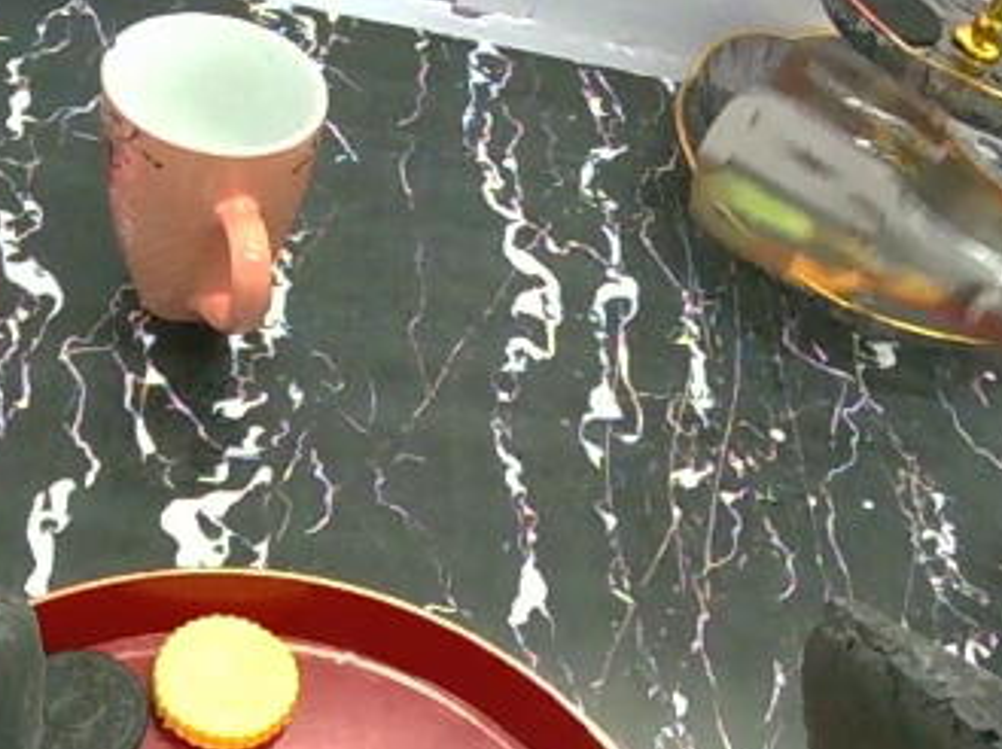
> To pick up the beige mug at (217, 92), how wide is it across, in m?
Around 0.070 meters across.
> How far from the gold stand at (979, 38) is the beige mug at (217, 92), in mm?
Estimated: 351 millimeters.
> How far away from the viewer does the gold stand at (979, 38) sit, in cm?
That's 59.7 centimeters.
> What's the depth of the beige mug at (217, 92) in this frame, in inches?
Close to 19.1 inches.
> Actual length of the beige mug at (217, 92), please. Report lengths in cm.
Best guess, 11.7 centimeters.
